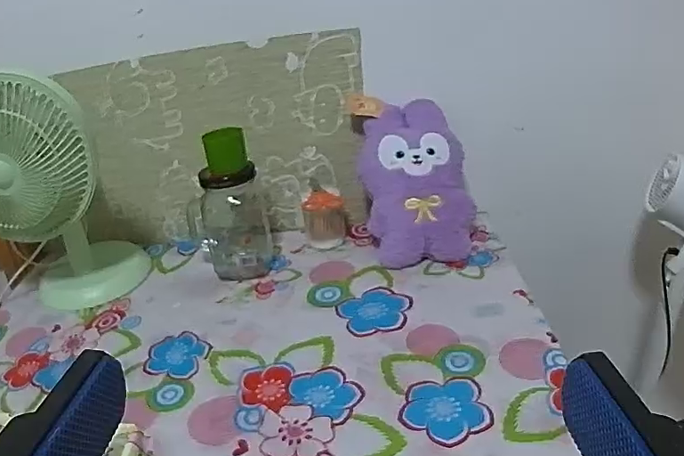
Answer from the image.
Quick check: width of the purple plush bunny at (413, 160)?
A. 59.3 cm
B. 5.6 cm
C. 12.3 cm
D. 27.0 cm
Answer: C. 12.3 cm
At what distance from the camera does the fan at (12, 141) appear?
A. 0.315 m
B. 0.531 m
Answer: B. 0.531 m
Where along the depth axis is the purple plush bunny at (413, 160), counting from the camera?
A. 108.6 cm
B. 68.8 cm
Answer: B. 68.8 cm
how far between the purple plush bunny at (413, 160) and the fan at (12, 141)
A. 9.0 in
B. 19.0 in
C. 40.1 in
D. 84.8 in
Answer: B. 19.0 in
